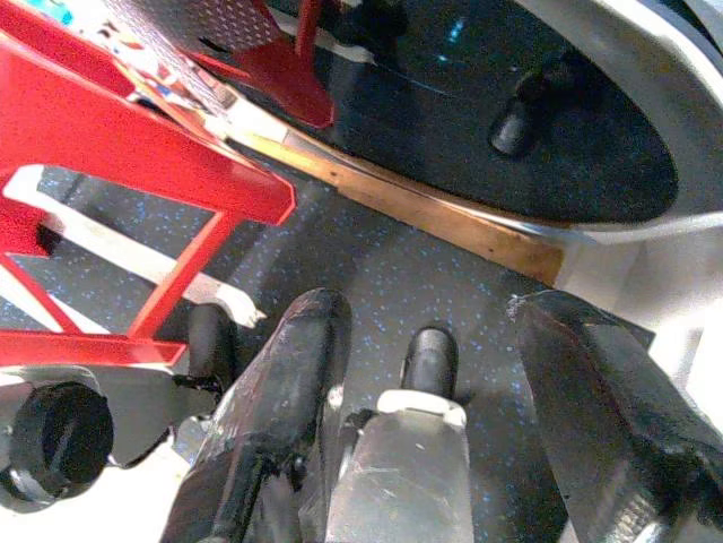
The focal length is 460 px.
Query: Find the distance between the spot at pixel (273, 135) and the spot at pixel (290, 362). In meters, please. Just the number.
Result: 0.686
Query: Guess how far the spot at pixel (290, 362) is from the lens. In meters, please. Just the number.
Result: 0.067
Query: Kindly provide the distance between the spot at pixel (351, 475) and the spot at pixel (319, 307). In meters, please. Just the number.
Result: 0.173
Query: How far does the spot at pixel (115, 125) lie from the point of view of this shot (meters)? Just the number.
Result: 0.343
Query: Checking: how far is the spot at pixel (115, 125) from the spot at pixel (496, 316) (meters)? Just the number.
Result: 0.505
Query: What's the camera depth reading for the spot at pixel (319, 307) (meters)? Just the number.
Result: 0.082
